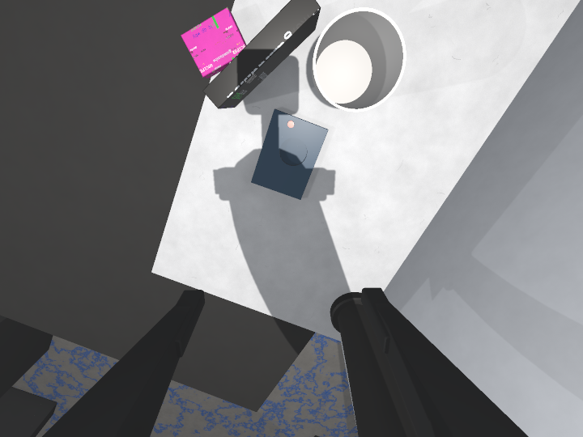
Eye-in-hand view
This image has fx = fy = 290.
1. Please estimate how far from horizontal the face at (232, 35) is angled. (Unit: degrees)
0 deg
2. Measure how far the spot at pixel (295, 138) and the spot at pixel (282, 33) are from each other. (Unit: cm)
15.5 cm
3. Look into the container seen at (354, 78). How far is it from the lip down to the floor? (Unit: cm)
11.0 cm
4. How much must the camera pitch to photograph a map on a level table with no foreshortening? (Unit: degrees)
22 deg
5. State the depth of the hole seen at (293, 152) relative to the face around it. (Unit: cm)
0.7 cm
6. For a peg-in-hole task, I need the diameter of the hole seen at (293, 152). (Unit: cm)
4.2 cm
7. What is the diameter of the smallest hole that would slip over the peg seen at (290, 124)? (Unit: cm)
1.0 cm
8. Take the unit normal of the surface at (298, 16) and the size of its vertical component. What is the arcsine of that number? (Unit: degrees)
90 deg
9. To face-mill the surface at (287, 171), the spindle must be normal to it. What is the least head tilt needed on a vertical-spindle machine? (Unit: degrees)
0 deg
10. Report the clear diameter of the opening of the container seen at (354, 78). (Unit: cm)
9.0 cm
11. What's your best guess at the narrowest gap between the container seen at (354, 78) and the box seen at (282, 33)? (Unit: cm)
1.8 cm
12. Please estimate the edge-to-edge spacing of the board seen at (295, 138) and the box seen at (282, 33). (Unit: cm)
3.9 cm
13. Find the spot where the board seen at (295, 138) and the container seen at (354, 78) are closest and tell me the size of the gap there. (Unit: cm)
3.4 cm
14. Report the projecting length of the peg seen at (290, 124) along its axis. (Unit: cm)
0.8 cm
